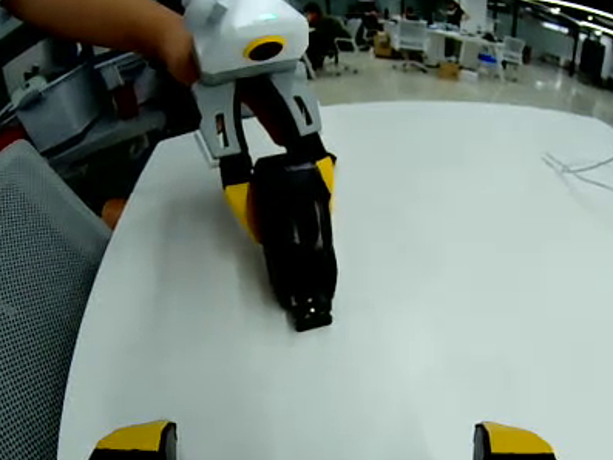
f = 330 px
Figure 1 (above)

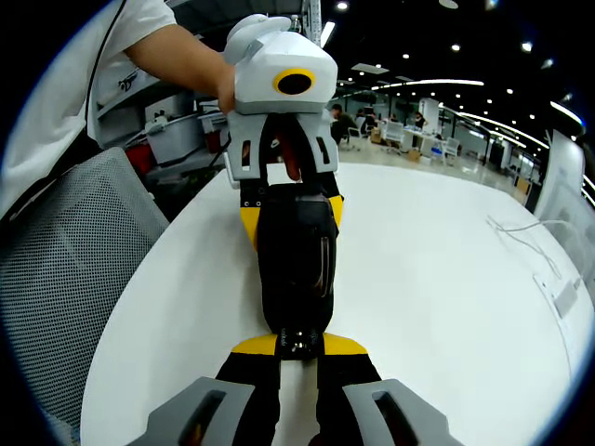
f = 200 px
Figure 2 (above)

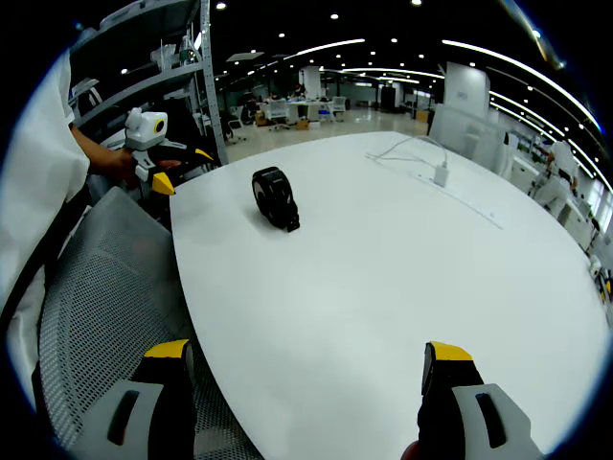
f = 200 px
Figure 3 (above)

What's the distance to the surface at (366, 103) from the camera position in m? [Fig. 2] Around 4.325 metres
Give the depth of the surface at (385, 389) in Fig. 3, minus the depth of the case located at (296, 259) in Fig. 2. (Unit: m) 0.028 metres
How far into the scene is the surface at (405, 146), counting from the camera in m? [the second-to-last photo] Around 3.365 metres
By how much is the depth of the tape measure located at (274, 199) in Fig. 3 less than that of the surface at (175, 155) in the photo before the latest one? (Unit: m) 0.760 metres
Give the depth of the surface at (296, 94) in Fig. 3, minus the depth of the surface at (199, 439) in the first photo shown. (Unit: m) 4.124 metres
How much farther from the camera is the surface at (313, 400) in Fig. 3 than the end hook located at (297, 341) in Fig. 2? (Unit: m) 0.026 metres
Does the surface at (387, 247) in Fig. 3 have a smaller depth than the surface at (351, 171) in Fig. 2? Yes
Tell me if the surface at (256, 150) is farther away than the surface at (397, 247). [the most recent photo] Yes
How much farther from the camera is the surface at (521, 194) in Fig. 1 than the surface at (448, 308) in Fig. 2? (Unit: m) 0.146 metres
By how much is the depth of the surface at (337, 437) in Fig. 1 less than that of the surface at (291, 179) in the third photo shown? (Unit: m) 0.299 metres
